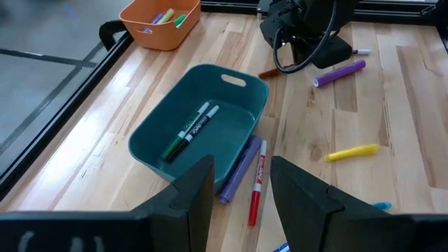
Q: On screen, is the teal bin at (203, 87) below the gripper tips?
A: No
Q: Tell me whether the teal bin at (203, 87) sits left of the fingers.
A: Yes
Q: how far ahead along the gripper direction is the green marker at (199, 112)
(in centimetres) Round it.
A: 31 cm
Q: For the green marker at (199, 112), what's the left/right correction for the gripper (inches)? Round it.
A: Left by 2 in
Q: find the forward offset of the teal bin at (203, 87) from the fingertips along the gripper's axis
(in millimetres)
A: 322 mm
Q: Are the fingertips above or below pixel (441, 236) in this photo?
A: Above
